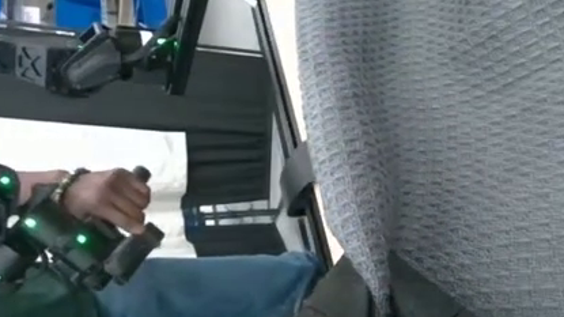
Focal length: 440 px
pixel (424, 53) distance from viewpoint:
142 millimetres
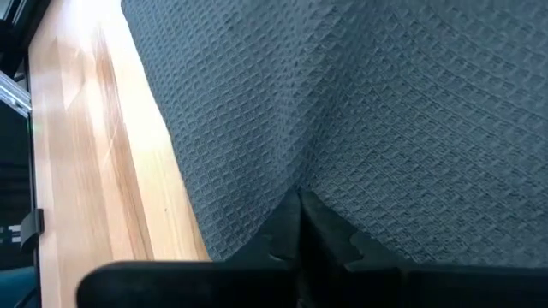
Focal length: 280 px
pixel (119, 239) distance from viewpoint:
181 millimetres
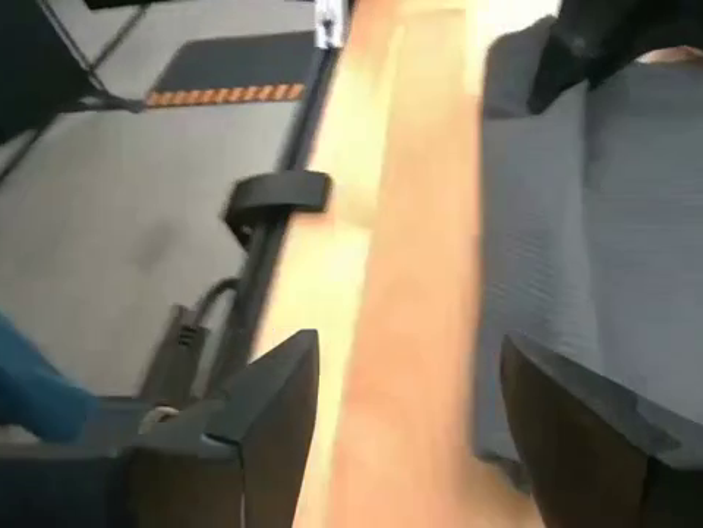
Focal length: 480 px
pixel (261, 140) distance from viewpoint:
1637 millimetres
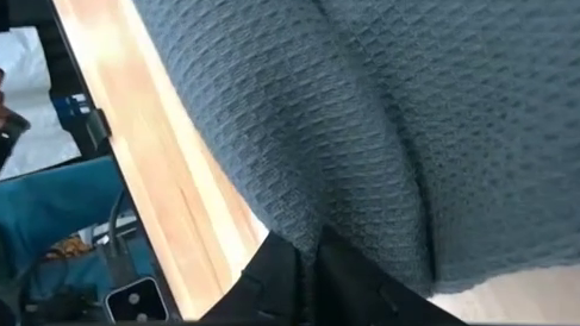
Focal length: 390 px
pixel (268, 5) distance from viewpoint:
99 millimetres
